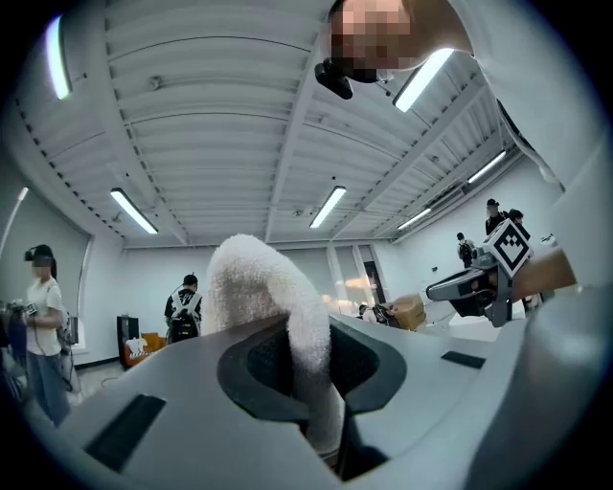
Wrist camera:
1. Compute the depth of point (377,300) in camera coordinates. In m, please. Leave out the unit.
4.28
2. What's the distance from my viewpoint to point (291,134)? In m, please. Leave out the unit.
1.32
3. Range to point (351,217)? In m, please. Leave out the unit.
3.56
4. Range to point (214,144)? In m, please. Leave out the unit.
1.32
5. In this picture, how far from the camera is point (242,179)? In m, please. Leave out the unit.
1.94
6. Which of point (352,299) or point (213,158) is the shorter distance from the camera?
point (213,158)
